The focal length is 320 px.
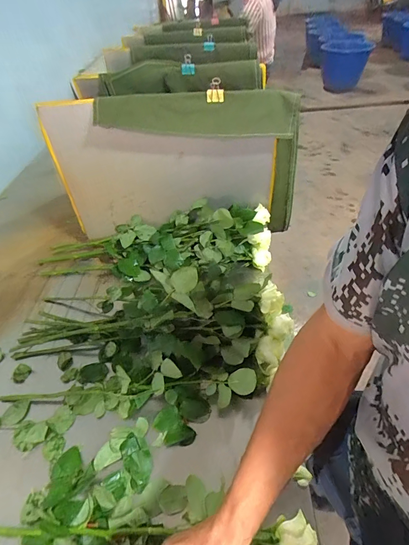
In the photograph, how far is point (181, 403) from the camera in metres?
0.575

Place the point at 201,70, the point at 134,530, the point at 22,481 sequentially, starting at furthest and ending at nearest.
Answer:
1. the point at 201,70
2. the point at 22,481
3. the point at 134,530

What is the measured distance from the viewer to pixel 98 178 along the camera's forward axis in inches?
30.48

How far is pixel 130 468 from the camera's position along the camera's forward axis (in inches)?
20.17

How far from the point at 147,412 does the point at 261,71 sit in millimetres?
816

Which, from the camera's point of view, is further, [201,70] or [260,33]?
[260,33]

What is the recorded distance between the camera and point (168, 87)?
826 mm

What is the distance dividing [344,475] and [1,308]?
2.642 feet

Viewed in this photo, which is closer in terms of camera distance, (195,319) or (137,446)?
(137,446)

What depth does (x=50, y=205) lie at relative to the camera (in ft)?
3.643

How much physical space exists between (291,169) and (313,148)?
195.8cm

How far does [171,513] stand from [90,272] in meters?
0.584

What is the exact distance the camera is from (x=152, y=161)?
72.6 cm

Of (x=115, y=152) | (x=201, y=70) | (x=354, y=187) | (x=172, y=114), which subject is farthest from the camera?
(x=354, y=187)

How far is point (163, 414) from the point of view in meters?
0.569

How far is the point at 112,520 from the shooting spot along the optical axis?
0.465m

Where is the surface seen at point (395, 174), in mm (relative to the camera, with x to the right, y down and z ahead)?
(157, -80, 263)

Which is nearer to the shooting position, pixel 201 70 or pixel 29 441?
pixel 29 441

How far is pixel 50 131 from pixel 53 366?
500 millimetres

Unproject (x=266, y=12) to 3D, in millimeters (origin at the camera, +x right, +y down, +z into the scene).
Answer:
(316, -1333, 1636)

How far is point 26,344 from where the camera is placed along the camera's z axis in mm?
697

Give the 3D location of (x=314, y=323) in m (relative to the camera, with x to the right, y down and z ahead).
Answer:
(0.130, 0.060, 0.377)

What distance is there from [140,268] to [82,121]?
0.362 metres
